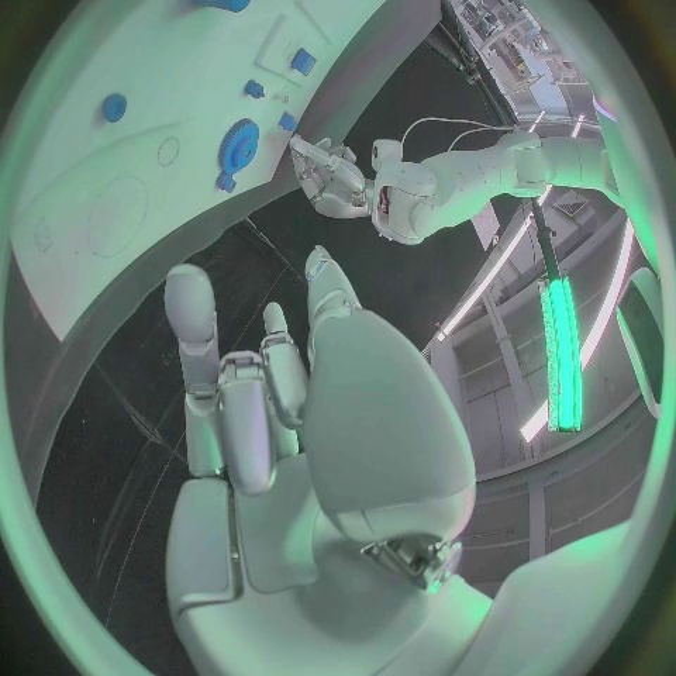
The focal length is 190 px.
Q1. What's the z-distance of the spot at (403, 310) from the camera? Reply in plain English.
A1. Measured from the camera, the spot at (403, 310) is 112.2cm away.

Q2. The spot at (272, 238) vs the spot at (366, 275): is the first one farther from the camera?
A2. no

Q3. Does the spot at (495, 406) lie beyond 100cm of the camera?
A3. yes

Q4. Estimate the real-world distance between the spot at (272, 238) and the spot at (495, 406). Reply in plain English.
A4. In the real scene, the spot at (272, 238) and the spot at (495, 406) are separated by 310.5cm, point to point.

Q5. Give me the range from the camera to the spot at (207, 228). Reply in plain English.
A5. The depth of the spot at (207, 228) is 24.6cm.

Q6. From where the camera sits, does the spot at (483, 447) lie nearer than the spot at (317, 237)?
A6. no

